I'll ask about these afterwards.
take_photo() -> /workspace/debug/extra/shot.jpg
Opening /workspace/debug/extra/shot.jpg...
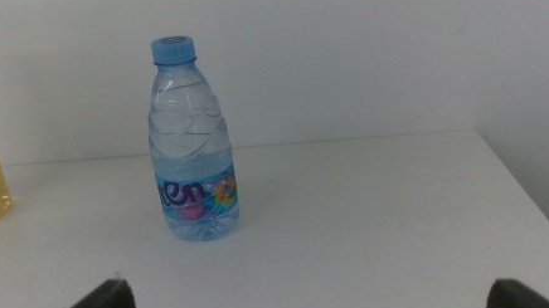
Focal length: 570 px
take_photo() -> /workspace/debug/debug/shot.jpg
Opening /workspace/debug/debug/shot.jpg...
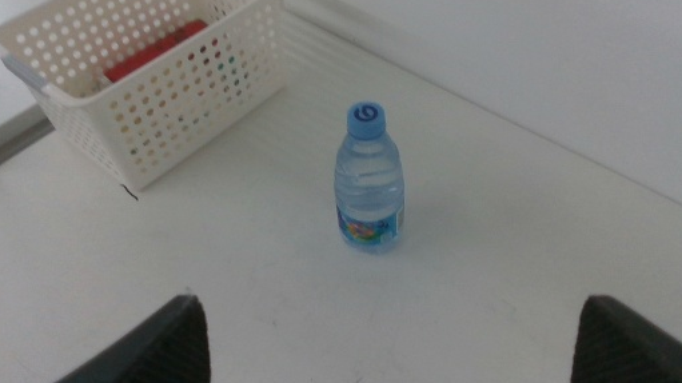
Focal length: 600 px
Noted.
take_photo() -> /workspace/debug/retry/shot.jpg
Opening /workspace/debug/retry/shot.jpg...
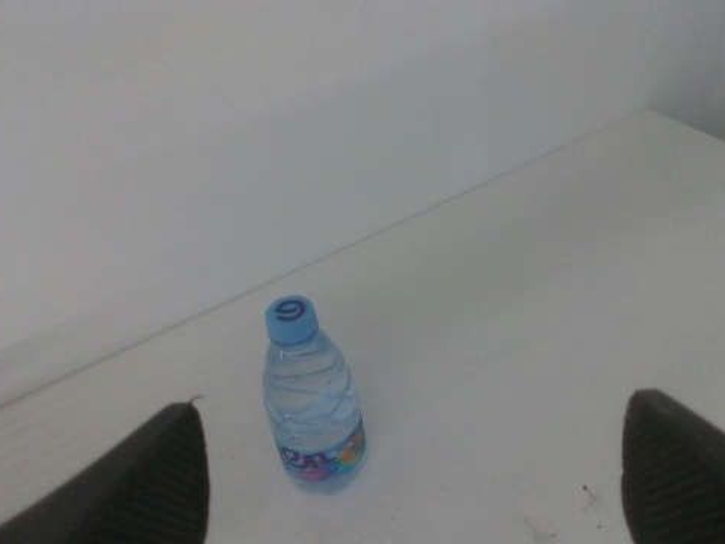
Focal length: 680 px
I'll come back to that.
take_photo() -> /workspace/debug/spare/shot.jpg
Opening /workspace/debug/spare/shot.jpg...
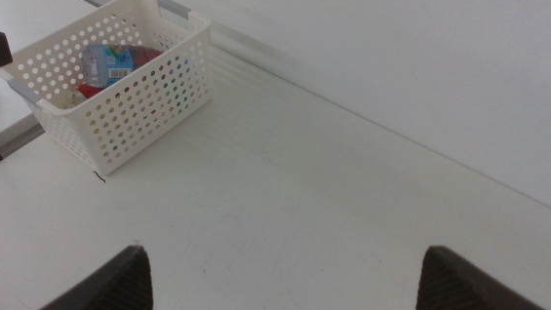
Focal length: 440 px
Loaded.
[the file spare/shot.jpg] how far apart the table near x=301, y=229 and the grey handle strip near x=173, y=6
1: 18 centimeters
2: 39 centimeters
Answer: 2: 39 centimeters
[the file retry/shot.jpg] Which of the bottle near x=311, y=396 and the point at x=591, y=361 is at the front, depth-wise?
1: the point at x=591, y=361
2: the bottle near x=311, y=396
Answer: 2: the bottle near x=311, y=396
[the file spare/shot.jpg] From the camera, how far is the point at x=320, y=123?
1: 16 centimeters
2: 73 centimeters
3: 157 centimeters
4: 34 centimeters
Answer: 2: 73 centimeters
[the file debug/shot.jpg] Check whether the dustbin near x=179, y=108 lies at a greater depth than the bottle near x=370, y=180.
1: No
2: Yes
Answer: 2: Yes
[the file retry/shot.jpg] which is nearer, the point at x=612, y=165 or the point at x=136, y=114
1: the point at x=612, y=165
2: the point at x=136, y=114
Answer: 2: the point at x=136, y=114
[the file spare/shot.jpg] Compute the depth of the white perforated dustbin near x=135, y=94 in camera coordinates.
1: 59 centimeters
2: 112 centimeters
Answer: 1: 59 centimeters
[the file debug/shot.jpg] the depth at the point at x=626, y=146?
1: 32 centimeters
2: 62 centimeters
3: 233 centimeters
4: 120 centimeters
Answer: 2: 62 centimeters
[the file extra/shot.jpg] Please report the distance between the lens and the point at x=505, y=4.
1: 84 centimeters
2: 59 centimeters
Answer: 2: 59 centimeters
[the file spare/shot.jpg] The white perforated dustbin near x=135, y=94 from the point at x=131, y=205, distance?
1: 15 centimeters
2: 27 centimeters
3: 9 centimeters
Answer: 1: 15 centimeters
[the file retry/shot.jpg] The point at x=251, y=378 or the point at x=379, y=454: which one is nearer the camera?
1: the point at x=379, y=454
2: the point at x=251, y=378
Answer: 1: the point at x=379, y=454
